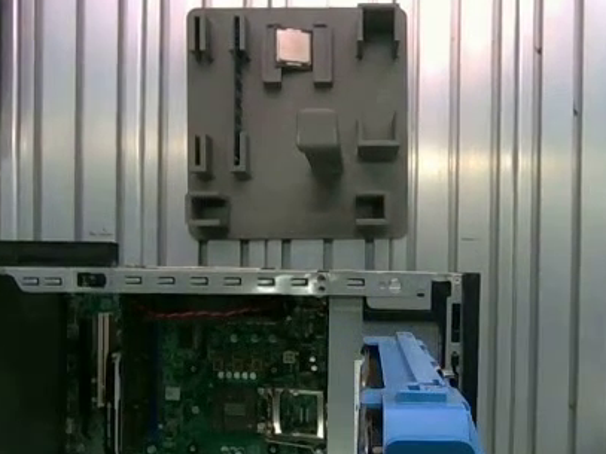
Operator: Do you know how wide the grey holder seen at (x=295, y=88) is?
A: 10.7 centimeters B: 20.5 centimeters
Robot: B
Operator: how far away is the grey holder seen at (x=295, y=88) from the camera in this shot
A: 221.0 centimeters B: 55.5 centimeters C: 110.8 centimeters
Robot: B
